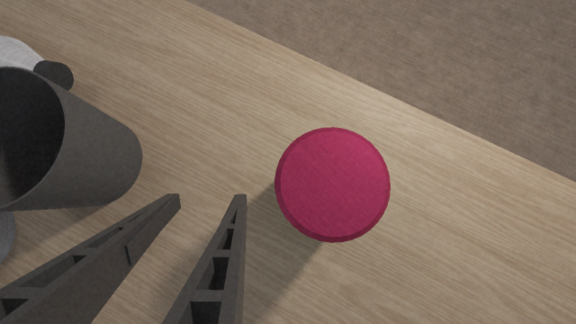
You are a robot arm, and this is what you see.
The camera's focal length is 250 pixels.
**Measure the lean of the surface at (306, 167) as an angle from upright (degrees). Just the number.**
90

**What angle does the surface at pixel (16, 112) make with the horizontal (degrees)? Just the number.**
87

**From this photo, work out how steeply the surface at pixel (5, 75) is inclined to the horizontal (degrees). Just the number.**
88

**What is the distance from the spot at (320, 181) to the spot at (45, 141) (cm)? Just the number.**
29

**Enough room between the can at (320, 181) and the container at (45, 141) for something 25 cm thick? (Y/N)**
N.

